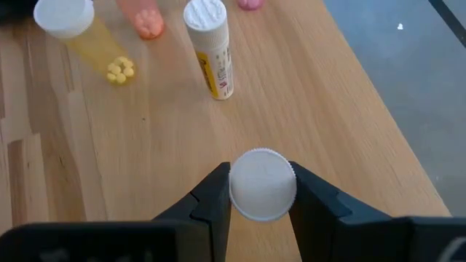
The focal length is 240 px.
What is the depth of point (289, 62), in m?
0.173
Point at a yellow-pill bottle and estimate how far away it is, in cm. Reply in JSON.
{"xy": [65, 17], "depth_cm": 11.5}
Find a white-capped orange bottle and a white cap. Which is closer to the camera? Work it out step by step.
White-capped orange bottle: at (138, 15), depth: about 16.3 cm
White cap: at (263, 177), depth: about 9.0 cm
Depths: 9.0 < 16.3
Answer: white cap
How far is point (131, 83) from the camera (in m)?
0.171
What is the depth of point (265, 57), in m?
0.175
